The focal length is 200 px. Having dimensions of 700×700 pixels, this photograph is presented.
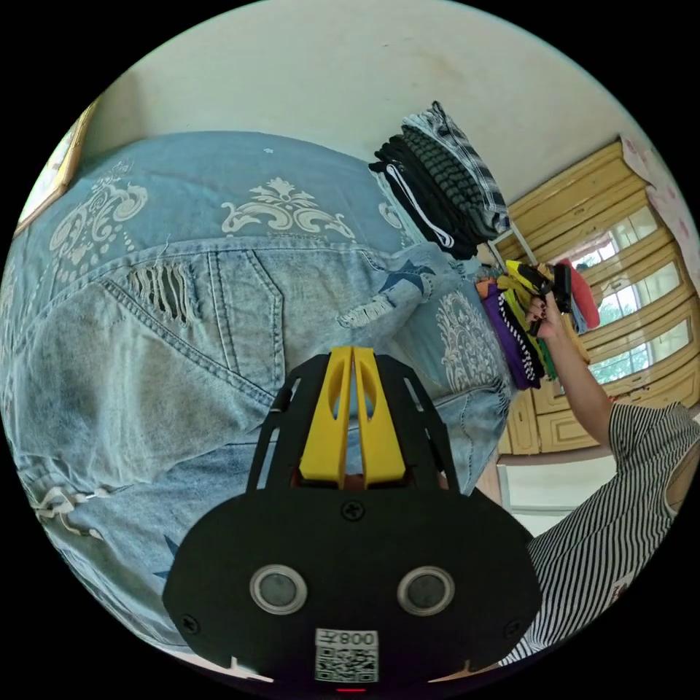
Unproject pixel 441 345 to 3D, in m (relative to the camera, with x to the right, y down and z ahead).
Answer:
(0.201, -0.024, 0.443)

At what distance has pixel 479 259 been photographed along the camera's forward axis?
28.99 inches

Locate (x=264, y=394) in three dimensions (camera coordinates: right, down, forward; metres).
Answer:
(-0.100, 0.043, 0.214)

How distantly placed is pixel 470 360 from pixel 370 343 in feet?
1.110

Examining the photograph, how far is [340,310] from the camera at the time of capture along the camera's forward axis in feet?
1.064

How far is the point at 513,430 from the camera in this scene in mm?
1496

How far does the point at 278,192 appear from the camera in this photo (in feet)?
1.065

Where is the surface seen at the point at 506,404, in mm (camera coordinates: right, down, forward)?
(463, 145, 508)

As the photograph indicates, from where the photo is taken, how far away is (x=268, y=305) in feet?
0.853

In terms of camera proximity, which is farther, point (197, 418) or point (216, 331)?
point (216, 331)

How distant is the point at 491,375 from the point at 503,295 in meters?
0.333

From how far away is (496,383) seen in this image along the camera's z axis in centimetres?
53.1

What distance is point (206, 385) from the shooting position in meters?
0.183

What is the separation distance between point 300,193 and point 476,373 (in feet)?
2.036

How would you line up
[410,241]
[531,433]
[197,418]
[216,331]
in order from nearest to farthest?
[197,418] → [216,331] → [410,241] → [531,433]

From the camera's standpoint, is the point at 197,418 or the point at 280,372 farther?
the point at 280,372

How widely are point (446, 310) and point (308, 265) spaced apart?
378 mm

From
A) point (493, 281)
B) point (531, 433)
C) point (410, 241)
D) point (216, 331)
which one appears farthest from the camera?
point (531, 433)

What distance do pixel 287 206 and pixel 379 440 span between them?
1.435 feet

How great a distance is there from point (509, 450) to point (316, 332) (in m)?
2.258

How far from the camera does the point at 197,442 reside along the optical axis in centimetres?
15.4

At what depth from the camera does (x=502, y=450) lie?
161.1 cm

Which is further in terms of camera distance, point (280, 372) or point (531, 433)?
point (531, 433)
